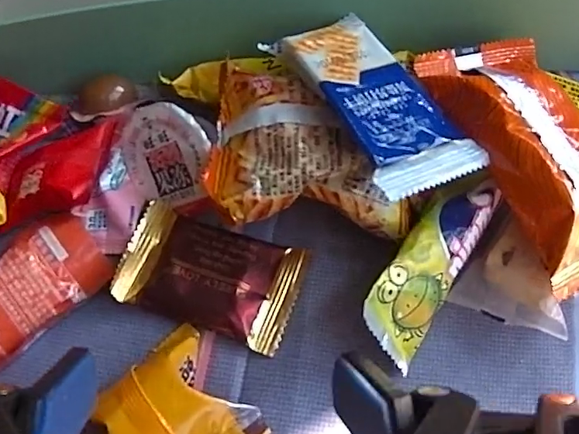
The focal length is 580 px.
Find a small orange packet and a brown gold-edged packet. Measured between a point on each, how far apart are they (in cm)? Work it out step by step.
Small orange packet: pixel (167, 433), depth ≈ 19.2 cm
Brown gold-edged packet: pixel (213, 281), depth ≈ 23.0 cm
Gap across the image ≈ 5.2 cm
Depth gap = 23.0 − 19.2 = 3.8 cm
Total distance = √(gap across the image² + depth gap²) = √(5.2² + 3.8²) = 6.4 cm
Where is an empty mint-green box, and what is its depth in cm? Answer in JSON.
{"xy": [269, 21], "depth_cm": 26.4}
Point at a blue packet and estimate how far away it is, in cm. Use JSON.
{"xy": [384, 108], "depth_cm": 21.3}
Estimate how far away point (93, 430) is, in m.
0.21
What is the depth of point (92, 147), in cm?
26.3
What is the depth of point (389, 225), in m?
0.22
